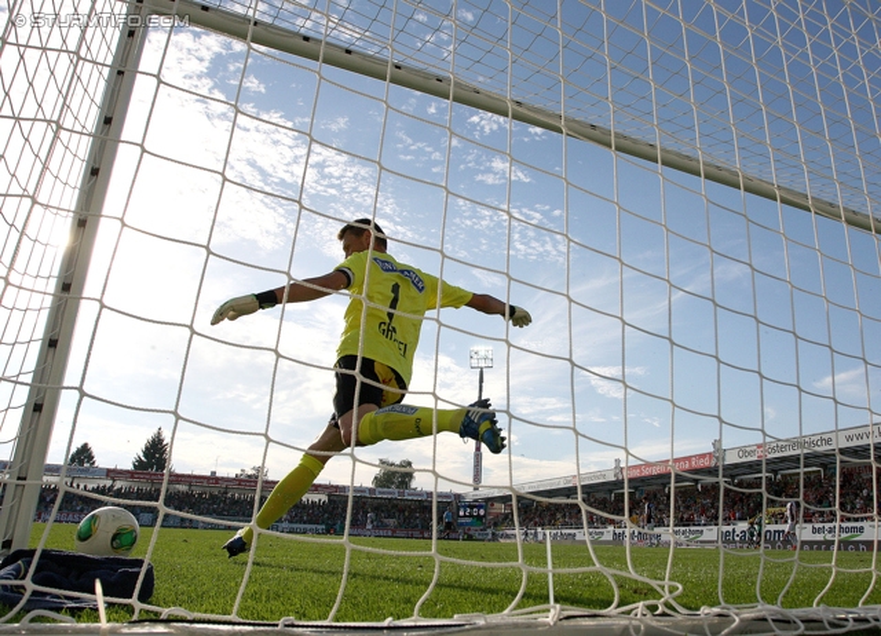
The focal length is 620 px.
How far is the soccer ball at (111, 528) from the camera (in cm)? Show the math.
Opposite edges: (75, 533), (139, 533)
Actual span ≈ 29.7 cm
Span in pixels = 139 - 75 = 64 px
Distance from the camera = focal length × actual span / span in pixels = 620 × 29.7 / 64 = 287.7 cm
